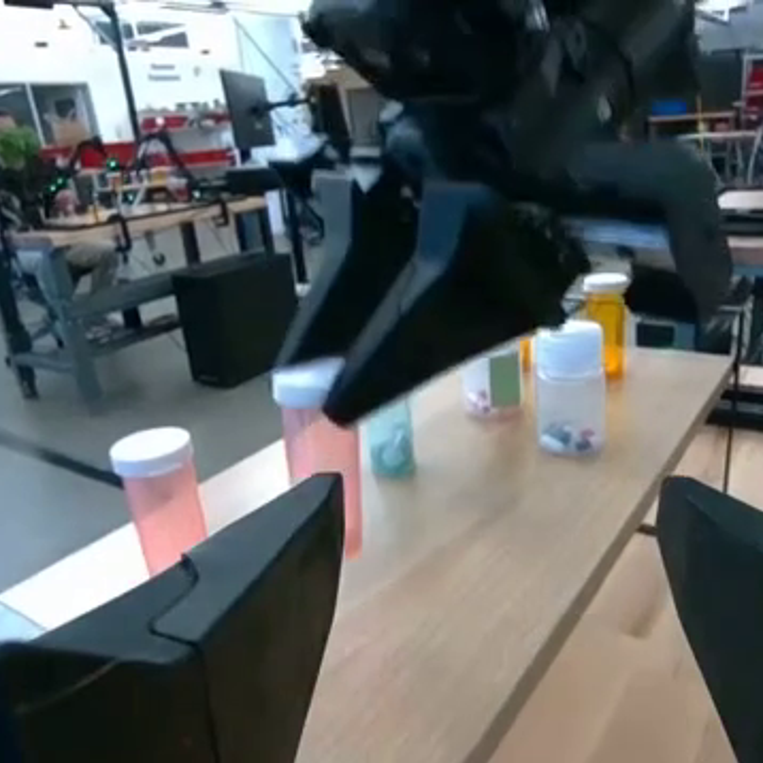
### Q: how far are the fingertips from the pink bottle at column 152, row 455? Measure in centimetres. Round it.
Right now, the pink bottle at column 152, row 455 is 17cm from the gripper tips.

